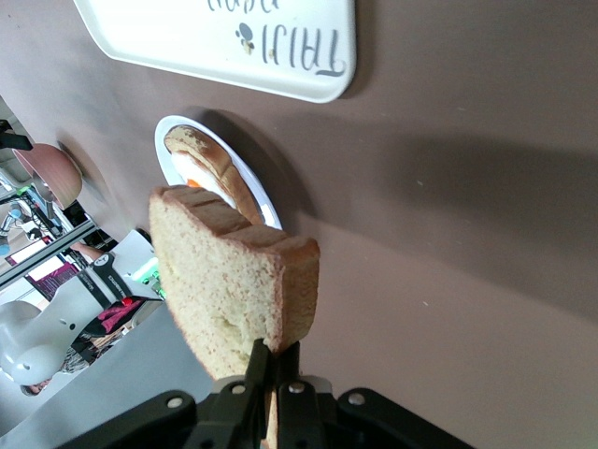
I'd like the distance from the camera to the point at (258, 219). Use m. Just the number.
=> 0.393
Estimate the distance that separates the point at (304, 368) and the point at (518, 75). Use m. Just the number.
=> 0.664
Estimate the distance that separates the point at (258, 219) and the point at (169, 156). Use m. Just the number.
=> 0.153
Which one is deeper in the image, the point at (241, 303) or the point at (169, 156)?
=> point at (169, 156)
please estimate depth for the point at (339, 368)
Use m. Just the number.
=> 0.595
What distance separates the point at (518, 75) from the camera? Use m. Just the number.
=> 0.181
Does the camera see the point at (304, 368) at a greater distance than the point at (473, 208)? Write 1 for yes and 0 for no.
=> 1
